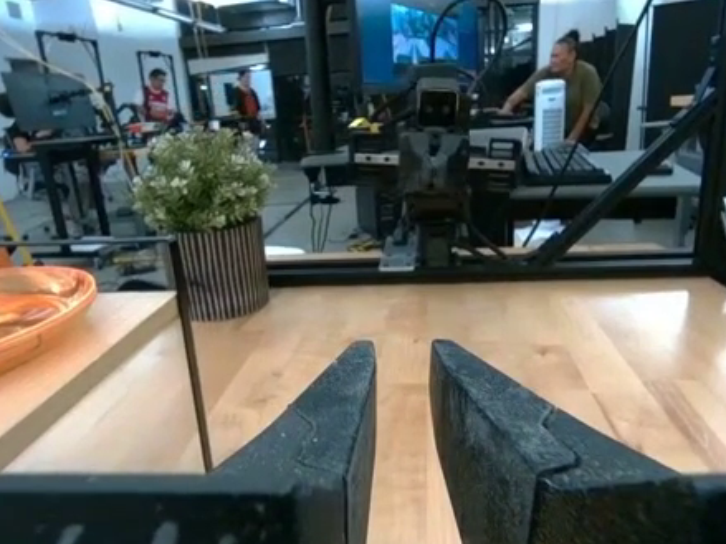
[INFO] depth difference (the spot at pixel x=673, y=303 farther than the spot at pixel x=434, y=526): 32 cm
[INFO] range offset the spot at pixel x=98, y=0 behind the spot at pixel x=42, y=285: 440 cm
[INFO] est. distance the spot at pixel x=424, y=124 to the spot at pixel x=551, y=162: 66 cm
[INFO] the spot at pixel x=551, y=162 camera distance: 116 cm
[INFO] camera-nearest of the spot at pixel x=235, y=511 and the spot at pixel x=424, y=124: the spot at pixel x=235, y=511
